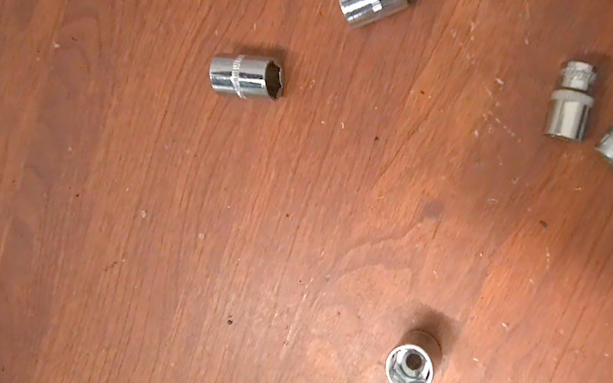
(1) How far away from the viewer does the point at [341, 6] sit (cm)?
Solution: It's 20.2 centimeters away.
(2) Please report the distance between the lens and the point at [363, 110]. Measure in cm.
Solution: Roughly 21.2 centimeters.
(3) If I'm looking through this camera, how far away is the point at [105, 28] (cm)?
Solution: The point at [105, 28] sits about 26.6 centimeters away.
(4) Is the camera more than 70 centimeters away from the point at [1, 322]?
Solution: no
